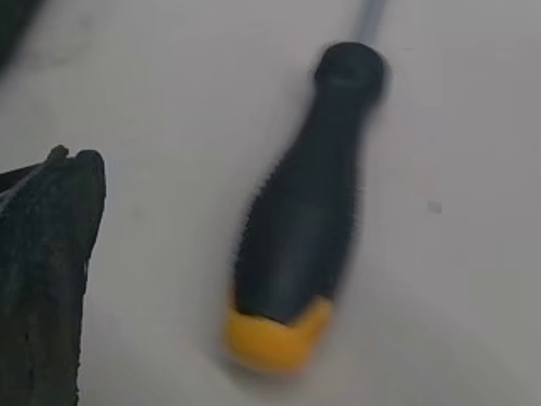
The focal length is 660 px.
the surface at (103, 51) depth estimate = 207 millimetres.
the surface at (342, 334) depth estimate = 151 millimetres.
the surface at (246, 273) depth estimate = 150 millimetres.
